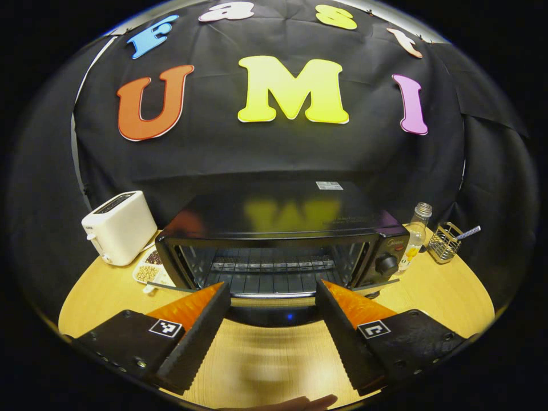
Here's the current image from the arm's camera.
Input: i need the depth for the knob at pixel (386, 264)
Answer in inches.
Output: 7.5
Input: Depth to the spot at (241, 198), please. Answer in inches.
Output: 11.0
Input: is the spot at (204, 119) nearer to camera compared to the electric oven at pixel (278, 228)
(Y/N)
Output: N
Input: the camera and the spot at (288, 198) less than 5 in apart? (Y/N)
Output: N
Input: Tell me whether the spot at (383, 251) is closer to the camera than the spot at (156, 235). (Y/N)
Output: Y
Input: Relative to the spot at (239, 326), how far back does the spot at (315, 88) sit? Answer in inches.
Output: 7.2
